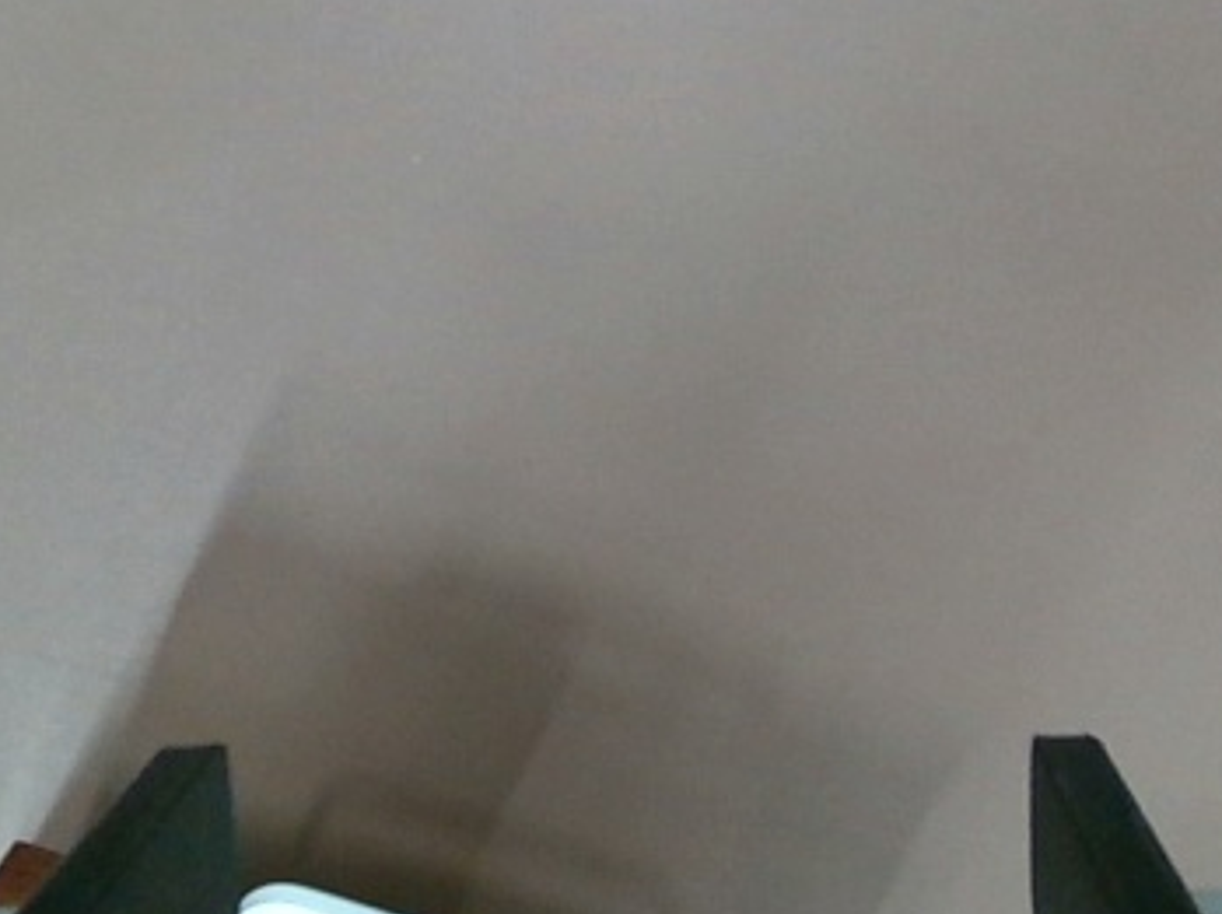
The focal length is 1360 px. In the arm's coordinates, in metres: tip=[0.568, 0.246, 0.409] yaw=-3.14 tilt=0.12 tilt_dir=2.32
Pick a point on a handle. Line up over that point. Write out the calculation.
Handle: pixel (288, 908)
Spot straight below the gripper: (608, 217)
Gap right in the image ≈ -0.112 m
Gap up in the image ≈ -0.203 m
Image right, in the arm's axes = (cos(yaw), sin(yaw)) = (cos(-3.14), sin(-3.14)) = (-1.000, -0.002)
Image up, in the arm's axes = (-sin(yaw), cos(yaw)) = (0.002, -1.000)
Move = gap right * image right + gap up * image up = -0.112 * (-1.000, -0.002) + (-0.203) * (0.002, -1.000) = (0.112, 0.203) m
Target = tip + move = (0.568, 0.246) + (0.112, 0.203) = (0.680, 0.449) m
Length of the move = sqrt(0.112^2 + 0.203^2) = 0.232 m
Lined up already (within 0.02 m)? 0.232 >= 0.02, so no
